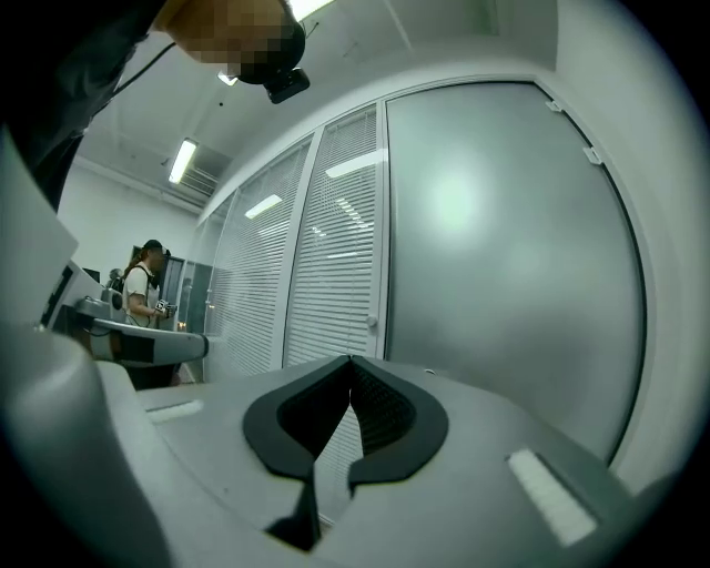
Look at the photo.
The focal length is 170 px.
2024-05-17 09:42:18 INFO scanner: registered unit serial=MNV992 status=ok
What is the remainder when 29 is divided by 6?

5

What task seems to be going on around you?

People seem to be handling gripper devices in an indoor room, though no object is being grasped.

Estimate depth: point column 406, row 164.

50.3 centimeters

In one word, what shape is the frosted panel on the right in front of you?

Rectangular

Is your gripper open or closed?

Closed, with the tips touching

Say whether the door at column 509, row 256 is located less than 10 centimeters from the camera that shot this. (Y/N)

N

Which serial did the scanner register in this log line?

MNV992

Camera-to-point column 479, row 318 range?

33.7 centimeters

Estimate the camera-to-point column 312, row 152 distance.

78.1 centimeters

